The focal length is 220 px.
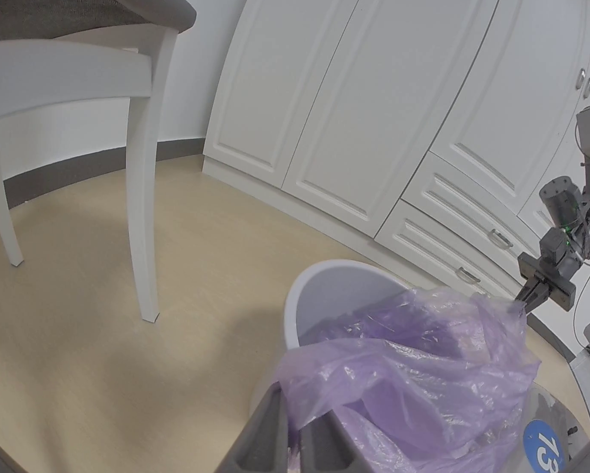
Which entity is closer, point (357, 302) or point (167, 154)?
point (357, 302)

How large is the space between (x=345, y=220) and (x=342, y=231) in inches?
1.93

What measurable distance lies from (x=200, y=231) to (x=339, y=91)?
0.620 m

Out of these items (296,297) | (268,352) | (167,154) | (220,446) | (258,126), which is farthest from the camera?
(167,154)

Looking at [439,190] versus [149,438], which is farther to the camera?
[439,190]

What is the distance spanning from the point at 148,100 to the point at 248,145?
70.8cm

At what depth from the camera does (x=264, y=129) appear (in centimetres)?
79.7

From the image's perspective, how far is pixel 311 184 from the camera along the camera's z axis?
2.691 ft

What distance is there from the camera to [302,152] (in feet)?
2.571

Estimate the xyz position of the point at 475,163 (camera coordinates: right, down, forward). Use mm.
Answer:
(575, -251, 589)

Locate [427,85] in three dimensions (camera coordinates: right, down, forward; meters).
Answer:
(0.402, -0.475, 0.564)

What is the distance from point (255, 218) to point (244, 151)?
29.1 centimetres

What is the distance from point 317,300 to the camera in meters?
0.255

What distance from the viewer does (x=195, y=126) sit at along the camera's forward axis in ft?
3.383

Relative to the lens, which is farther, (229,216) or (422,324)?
(229,216)

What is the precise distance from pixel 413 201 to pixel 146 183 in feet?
2.440

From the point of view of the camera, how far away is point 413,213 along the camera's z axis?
71.7cm

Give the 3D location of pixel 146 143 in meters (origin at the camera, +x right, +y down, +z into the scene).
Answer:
(-0.151, -0.100, 0.197)

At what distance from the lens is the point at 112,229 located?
47.7 centimetres

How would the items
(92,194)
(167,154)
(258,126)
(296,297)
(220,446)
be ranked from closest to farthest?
1. (296,297)
2. (220,446)
3. (92,194)
4. (258,126)
5. (167,154)

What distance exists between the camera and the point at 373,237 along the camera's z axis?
0.803 meters

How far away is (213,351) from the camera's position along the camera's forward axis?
1.105 feet

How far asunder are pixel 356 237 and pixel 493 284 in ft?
1.926
